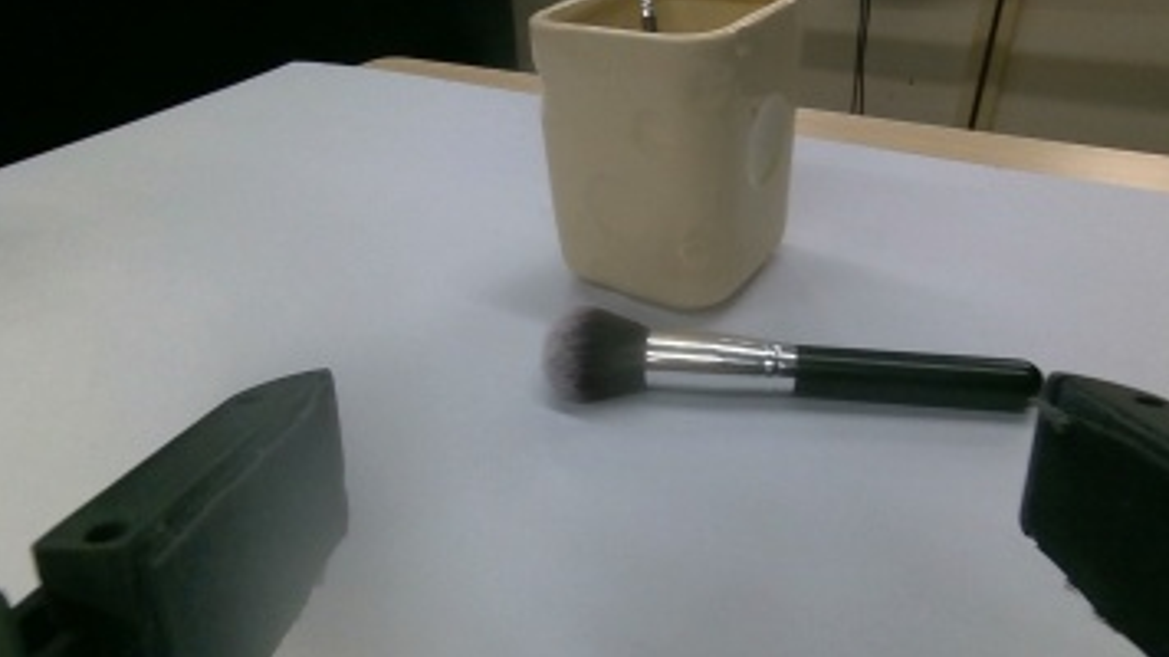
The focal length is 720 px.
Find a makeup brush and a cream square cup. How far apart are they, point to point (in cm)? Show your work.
Makeup brush: at (605, 356), depth ≈ 24.1 cm
Cream square cup: at (668, 116), depth ≈ 23.4 cm
Gap in the image plane ≈ 8.1 cm
Depth gap = 24.1 - 23.4 = 0.7 cm
Straight-line distance = √(gap in the image plane² + depth gap²) = √(8.1² + 0.7²) = 8.1 cm
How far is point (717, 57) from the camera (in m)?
0.223
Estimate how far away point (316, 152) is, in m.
0.462
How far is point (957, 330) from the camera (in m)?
0.267
